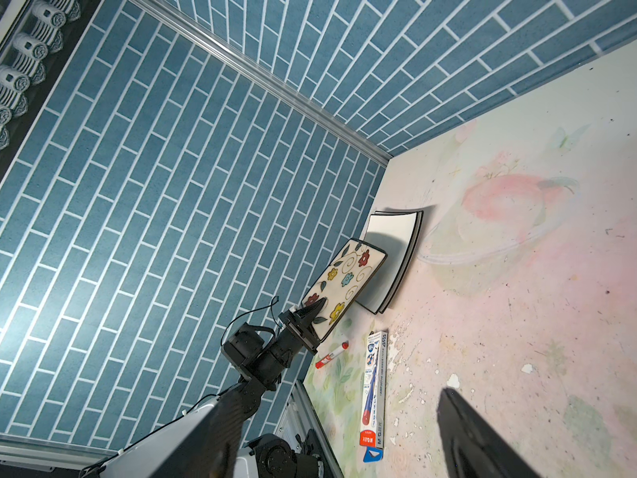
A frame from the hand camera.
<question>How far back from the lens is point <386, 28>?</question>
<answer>approx. 50.4 centimeters</answer>
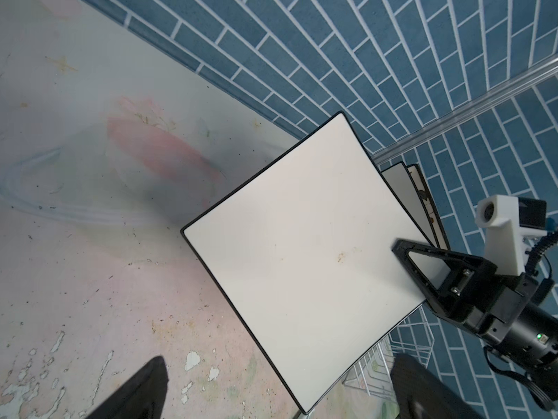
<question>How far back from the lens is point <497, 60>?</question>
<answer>approx. 58.5 centimeters</answer>
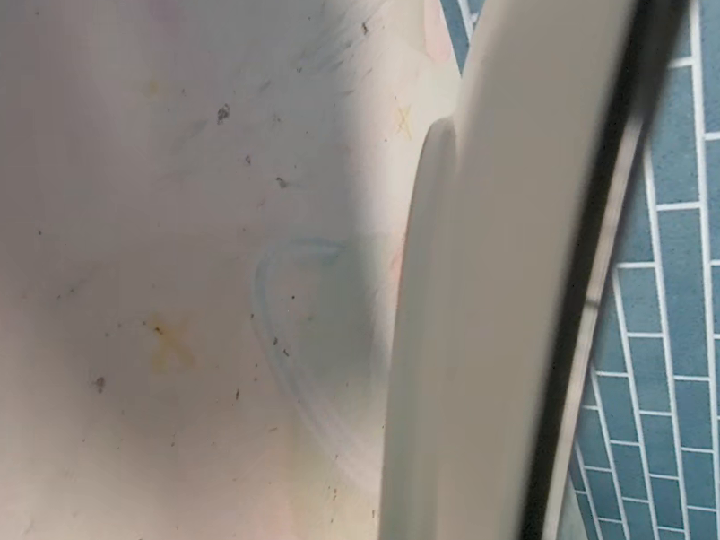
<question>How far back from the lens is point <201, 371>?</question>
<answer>approx. 22.9 centimeters</answer>
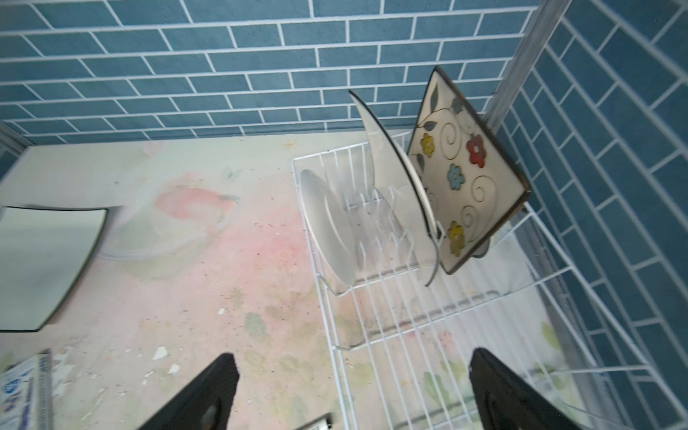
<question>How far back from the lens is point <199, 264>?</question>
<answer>approx. 45.4 centimeters</answer>
